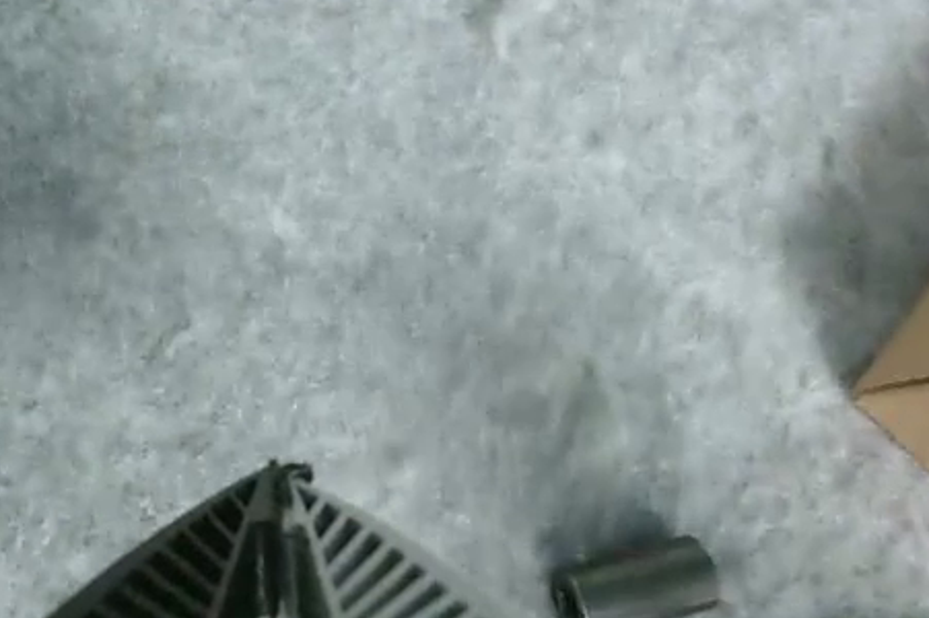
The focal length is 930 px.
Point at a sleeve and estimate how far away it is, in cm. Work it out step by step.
Position in the image: (635, 590)
Edge pixels: (555, 607), (715, 567)
Apparent size = √((715 − 555)² + (607 − 567)²) = 165 px
Real size ≈ 3.5 cm
Depth = focal length × real size ÷ apparent size = 930 × 3.5 ÷ 165 = 19.7 cm
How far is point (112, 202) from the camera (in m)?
0.21
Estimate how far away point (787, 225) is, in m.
0.23
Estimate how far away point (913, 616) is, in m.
0.22
